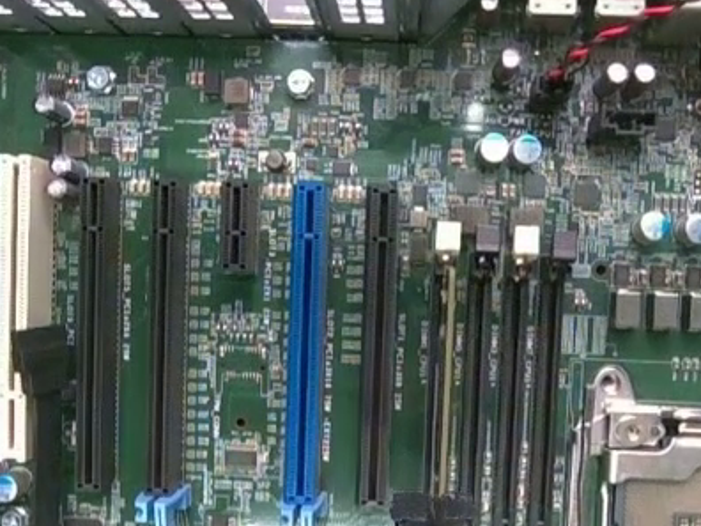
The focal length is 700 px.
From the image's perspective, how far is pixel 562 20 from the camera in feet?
0.624

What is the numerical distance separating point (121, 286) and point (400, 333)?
0.084 m

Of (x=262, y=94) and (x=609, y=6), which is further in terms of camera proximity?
(x=262, y=94)

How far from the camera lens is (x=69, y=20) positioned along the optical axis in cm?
20.4

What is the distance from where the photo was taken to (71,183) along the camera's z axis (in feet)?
0.682

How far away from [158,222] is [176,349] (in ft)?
0.124

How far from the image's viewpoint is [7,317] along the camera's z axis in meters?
0.198

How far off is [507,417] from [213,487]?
90 millimetres

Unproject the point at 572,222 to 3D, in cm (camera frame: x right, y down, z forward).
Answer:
(6.4, -1.2, 20.0)

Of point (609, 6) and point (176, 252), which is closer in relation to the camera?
point (609, 6)

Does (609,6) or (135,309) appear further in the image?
(135,309)

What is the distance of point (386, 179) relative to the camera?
20.5cm

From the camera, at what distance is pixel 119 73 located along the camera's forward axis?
8.36 inches

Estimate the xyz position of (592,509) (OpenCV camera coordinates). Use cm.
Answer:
(7.1, 7.2, 19.7)

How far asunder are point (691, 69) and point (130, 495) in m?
0.208

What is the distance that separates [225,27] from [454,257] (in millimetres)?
92

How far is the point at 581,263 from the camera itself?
20.0cm

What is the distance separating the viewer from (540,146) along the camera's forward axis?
193 mm

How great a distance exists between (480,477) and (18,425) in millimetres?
133

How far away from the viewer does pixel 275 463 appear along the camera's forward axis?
0.207 m

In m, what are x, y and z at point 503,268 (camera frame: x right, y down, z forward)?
(0.044, 0.002, 0.198)
